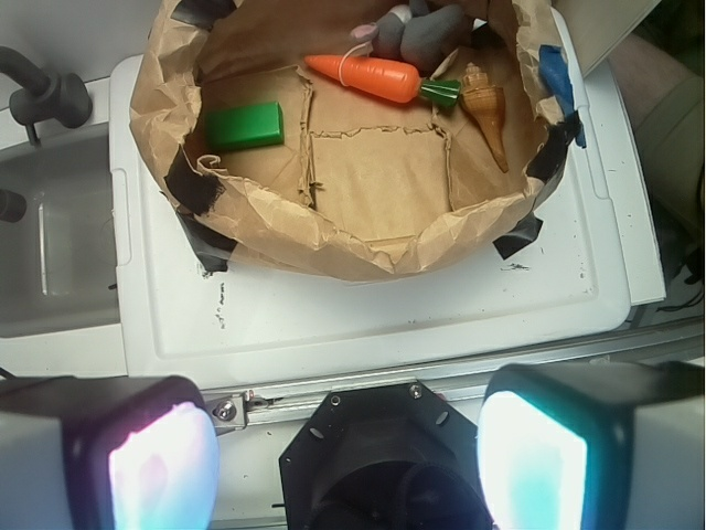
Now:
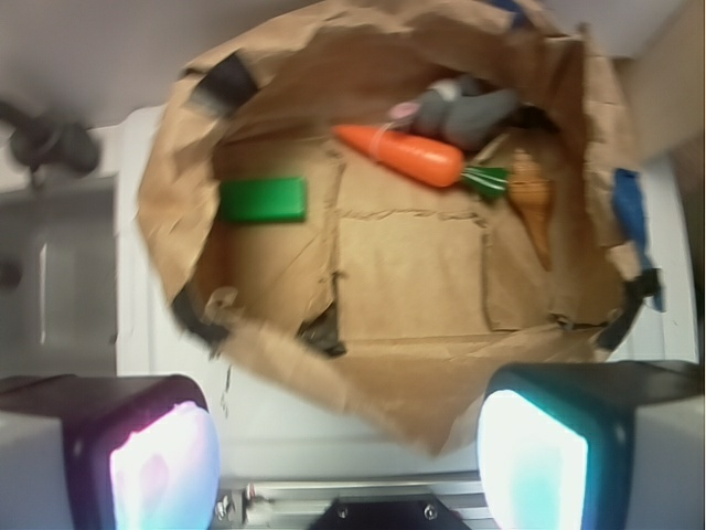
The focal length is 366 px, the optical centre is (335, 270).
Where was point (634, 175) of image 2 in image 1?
[558, 50]
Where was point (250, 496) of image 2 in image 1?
[250, 397]
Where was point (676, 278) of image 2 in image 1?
[627, 175]
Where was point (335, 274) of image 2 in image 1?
[313, 186]
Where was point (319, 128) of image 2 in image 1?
[291, 62]
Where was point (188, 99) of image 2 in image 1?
[173, 10]
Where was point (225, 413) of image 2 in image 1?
[221, 324]
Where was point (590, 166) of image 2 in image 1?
[519, 47]
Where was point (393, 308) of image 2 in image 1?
[368, 213]
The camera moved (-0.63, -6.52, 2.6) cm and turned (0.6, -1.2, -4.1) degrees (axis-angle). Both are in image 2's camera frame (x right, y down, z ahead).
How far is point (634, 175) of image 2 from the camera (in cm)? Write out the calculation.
In image 1: (558, 50)
Lens distortion: too large to triangulate
Depth ~ 16.0 cm
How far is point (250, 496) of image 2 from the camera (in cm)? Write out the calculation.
In image 1: (250, 397)
Lens distortion: too large to triangulate
Depth ~ 25.2 cm
